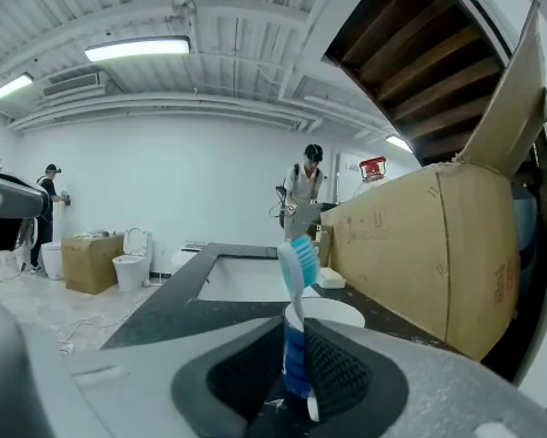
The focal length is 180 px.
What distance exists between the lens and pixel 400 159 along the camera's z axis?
9.577 feet

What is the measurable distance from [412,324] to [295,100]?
246.1 cm

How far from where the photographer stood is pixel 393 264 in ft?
0.975

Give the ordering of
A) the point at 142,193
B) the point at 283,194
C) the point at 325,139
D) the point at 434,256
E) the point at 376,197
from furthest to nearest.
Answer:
the point at 325,139
the point at 142,193
the point at 283,194
the point at 376,197
the point at 434,256

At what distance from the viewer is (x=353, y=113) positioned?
206.4cm

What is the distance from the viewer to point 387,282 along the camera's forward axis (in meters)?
0.313

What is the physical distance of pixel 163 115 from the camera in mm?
2357

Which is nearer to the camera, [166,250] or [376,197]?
[376,197]

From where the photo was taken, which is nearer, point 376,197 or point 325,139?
point 376,197

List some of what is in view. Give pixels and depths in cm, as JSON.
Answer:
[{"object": "large cardboard box", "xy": [432, 254], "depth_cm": 21.0}]

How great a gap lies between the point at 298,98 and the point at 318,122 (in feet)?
1.466

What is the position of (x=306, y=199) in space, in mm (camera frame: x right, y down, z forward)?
(357, -218, 1876)

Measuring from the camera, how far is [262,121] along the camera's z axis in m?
2.464

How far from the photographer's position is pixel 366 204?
381 mm

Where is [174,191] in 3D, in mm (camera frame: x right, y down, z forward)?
(-1431, -400, 2424)

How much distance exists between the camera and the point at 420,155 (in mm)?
1556

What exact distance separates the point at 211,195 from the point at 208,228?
1.547 ft

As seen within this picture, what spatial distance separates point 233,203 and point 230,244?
5.424 ft
